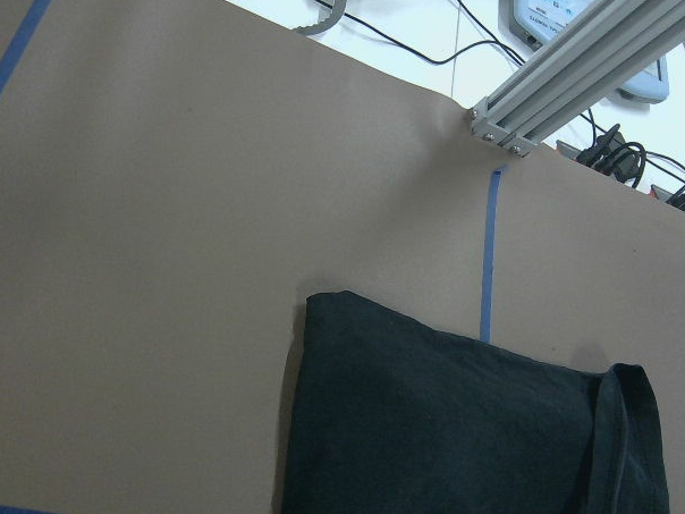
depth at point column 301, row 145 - 429 mm
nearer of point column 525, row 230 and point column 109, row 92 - Point column 109, row 92
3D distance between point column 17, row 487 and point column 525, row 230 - 437 mm
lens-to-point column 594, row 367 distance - 479 mm
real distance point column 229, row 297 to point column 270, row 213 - 73 mm
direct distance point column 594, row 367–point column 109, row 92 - 463 mm
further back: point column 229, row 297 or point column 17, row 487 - Point column 229, row 297
